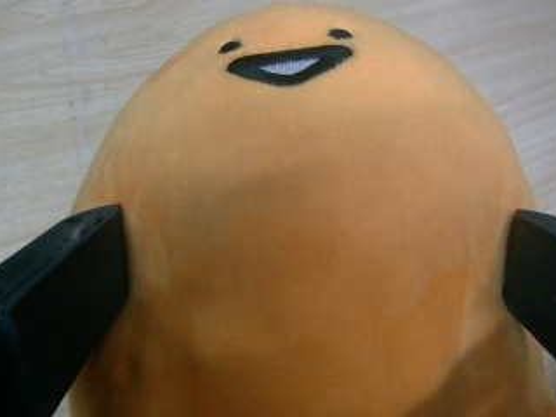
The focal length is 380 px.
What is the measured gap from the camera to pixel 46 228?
17.0 cm

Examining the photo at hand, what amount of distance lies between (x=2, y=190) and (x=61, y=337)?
5.96 inches

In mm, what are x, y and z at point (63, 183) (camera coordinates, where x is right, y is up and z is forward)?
(-103, 12, 179)

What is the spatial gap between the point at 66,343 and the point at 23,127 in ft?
0.569

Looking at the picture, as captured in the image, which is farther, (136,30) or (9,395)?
(136,30)

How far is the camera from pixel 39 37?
225mm

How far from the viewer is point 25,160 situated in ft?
0.611

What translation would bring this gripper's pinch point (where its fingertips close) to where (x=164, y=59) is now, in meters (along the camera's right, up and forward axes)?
(-0.075, 0.091, 0.100)

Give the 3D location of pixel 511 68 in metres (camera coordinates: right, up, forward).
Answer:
(0.124, 0.074, 0.198)

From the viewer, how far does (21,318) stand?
55 millimetres

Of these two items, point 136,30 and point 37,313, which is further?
point 136,30

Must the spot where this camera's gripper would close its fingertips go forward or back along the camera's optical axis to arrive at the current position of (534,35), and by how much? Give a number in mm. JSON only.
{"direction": "forward", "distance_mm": 95}

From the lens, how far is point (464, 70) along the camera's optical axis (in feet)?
0.653

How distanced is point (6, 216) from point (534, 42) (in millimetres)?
285

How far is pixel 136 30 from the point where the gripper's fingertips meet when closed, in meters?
0.186

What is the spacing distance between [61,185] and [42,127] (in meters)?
0.040

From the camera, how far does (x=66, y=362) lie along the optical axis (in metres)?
0.067

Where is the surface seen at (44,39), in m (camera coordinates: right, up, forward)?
(-0.141, 0.103, 0.225)

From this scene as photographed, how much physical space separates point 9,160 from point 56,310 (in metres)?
0.161

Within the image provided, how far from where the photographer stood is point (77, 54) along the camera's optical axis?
0.218 metres

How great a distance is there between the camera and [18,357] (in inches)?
2.13

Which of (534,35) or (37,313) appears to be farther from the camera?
(534,35)

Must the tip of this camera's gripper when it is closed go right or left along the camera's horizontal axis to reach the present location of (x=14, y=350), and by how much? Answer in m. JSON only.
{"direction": "left", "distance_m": 0.048}

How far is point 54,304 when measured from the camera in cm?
6.4

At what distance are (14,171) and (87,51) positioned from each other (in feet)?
0.274
